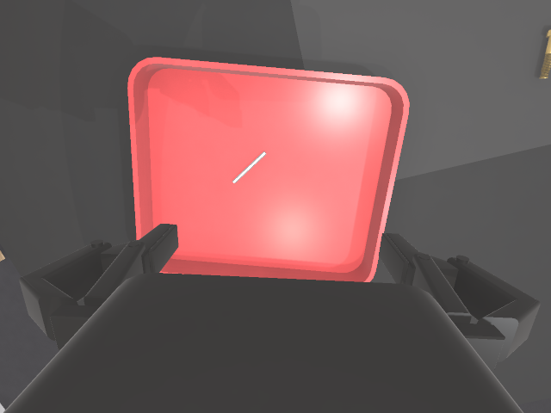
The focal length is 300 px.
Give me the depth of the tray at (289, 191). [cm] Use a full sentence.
The tray at (289, 191) appears at a camera distance of 28.5 cm.
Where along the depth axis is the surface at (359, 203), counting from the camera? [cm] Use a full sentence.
From the viewpoint of this photo, the surface at (359, 203) is 28.8 cm away.
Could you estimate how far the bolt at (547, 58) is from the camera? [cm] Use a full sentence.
The bolt at (547, 58) is at a depth of 24.5 cm.
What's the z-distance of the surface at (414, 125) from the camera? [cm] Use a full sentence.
The surface at (414, 125) is at a depth of 26.8 cm.
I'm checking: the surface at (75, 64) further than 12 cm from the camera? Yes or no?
Yes.
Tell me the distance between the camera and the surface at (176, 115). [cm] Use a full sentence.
The range from the camera to the surface at (176, 115) is 26.6 cm.
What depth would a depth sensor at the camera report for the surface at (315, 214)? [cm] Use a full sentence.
The distance from the camera to the surface at (315, 214) is 29.2 cm.
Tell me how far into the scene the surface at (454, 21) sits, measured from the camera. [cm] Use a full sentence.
Relative to the camera, the surface at (454, 21) sits at a depth of 24.4 cm.
